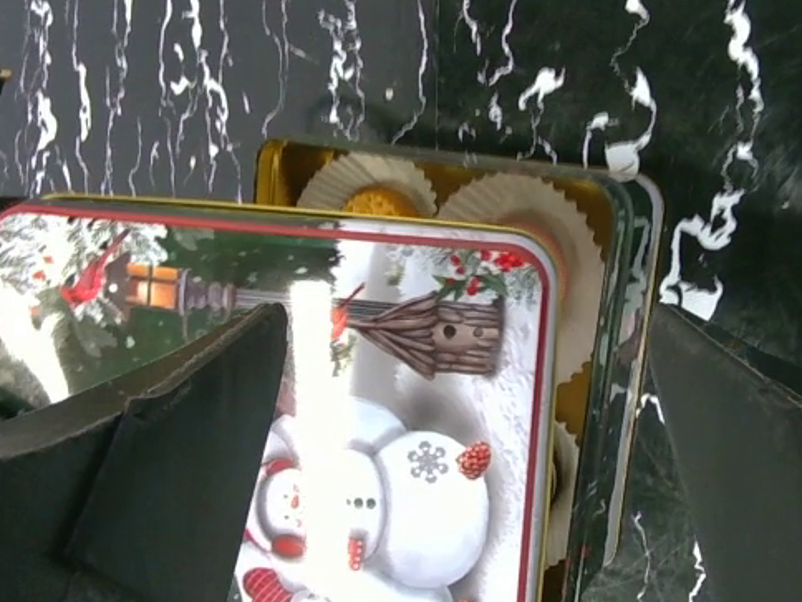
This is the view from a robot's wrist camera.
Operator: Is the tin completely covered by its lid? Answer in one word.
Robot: No
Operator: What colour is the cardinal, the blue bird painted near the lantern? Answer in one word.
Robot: Red
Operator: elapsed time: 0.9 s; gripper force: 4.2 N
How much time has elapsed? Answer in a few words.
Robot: 0.9 s
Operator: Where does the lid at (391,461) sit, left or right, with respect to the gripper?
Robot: left
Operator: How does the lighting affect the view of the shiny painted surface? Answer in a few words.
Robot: Bright glare washes out parts
